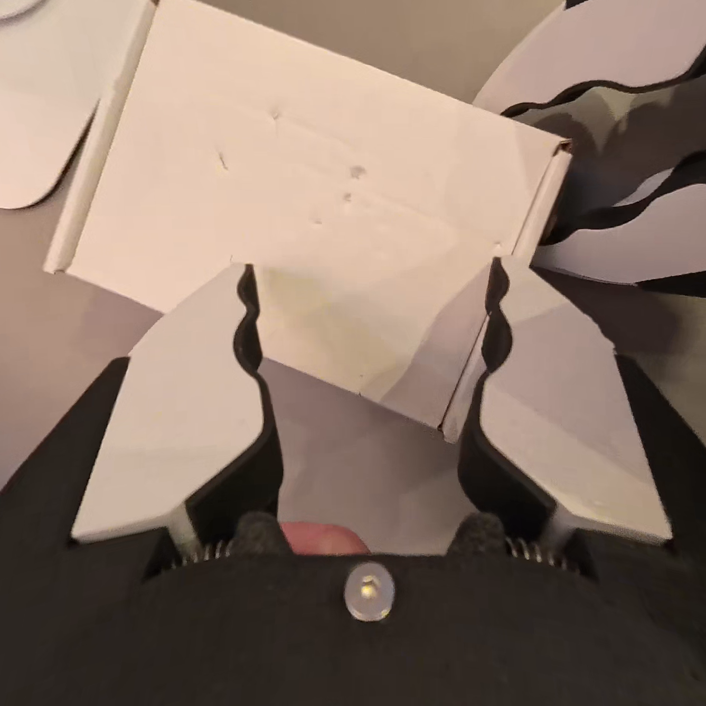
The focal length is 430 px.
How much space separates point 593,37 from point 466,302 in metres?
0.09

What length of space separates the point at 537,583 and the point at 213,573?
0.04 meters

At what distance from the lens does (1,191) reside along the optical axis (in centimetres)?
20.9

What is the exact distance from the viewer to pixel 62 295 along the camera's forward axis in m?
0.22

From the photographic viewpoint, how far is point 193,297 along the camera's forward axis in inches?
4.19

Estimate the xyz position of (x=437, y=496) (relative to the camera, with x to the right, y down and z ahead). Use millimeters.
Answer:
(41, 65, 213)

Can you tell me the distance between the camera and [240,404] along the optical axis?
0.263ft

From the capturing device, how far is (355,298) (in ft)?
0.47

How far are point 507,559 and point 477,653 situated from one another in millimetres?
11

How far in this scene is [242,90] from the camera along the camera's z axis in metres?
0.13

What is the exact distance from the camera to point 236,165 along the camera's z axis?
0.14 m

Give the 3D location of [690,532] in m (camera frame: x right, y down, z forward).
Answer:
(0.047, 0.024, 0.060)

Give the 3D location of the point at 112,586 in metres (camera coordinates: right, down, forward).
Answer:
(-0.029, 0.028, 0.059)

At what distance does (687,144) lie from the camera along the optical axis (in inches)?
6.47

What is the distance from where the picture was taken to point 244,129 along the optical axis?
13.7 centimetres
